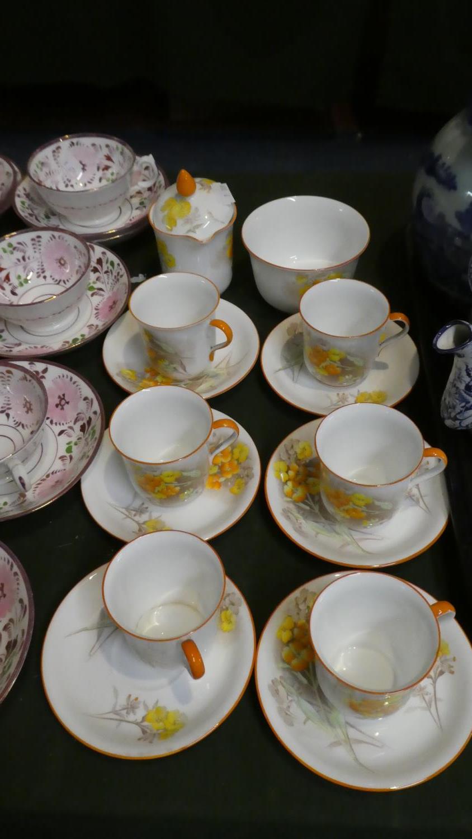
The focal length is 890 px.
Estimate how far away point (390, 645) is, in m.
0.484
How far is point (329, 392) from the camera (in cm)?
59.8
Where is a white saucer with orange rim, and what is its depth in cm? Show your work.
Location: (137, 687)
Edge pixels: (41, 672), (245, 687)
Span in the image = sqrt((245 - 41)^2 + (687 - 672)^2) = 205 px
Real span: about 11.0 cm
Depth = focal length * real span / span in the image = 890 * 11.0 / 205 = 47.8 cm
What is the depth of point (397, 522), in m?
0.530
